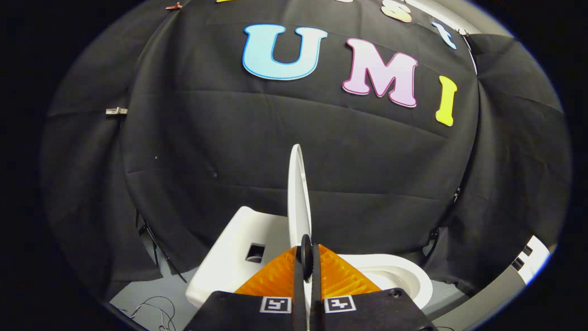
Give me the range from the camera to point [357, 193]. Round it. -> Approx. 76cm
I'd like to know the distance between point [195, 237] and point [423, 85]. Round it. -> Approx. 138cm
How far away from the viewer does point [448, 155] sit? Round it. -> Approx. 74cm
